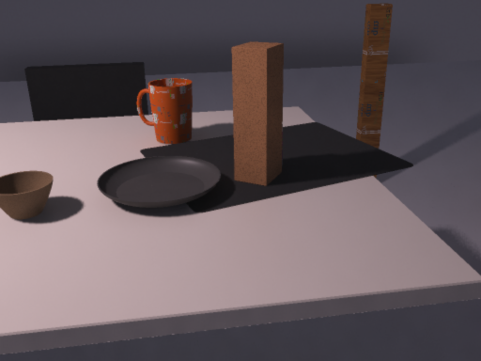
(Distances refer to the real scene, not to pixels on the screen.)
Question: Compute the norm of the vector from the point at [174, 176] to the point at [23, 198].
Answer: 10.7 inches.

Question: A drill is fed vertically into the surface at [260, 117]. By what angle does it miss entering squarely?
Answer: 90°.

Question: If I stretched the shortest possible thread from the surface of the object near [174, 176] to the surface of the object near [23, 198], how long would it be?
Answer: 2.8 inches.

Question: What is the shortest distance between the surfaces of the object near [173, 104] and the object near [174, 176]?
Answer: 6.0 inches.

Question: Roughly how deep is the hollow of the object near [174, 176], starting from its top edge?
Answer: 0.9 inches.

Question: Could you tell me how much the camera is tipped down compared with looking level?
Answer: 23°.

